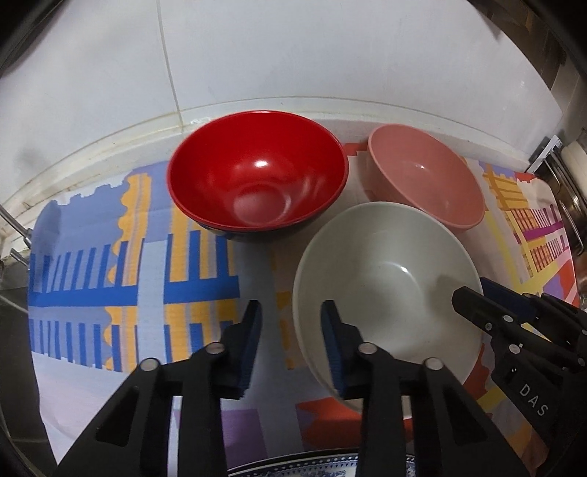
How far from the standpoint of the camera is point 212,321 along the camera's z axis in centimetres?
14.6

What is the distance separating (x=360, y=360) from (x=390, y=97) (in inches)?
10.21

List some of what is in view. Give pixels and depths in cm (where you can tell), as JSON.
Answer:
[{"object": "metal rack", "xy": [561, 191]}, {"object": "patterned mat", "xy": [128, 278], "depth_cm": 15.4}, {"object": "white bowl", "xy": [385, 278], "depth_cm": 15.4}, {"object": "red bowl", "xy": [256, 180], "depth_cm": 18.4}, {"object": "blue-patterned plate", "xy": [293, 467]}]

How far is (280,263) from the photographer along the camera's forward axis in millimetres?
170

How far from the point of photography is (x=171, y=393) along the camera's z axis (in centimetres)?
6.3

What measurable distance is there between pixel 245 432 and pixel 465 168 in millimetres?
306

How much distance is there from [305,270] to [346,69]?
0.198 metres

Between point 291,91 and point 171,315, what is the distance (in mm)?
225

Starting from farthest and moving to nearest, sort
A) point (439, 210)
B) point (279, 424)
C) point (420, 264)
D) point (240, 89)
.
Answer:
point (439, 210)
point (240, 89)
point (420, 264)
point (279, 424)

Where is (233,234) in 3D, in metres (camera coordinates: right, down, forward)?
(-0.030, -0.008, 0.115)

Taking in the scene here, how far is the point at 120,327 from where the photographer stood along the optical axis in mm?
135

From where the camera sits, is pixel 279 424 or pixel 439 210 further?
pixel 439 210

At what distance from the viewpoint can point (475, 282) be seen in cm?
11.4

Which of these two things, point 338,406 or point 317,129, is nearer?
point 338,406

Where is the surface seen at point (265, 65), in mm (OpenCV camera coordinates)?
(-23, -165, 152)

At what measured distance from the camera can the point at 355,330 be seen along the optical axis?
3.39 inches

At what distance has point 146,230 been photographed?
0.176m

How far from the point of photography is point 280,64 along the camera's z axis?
6.04 inches
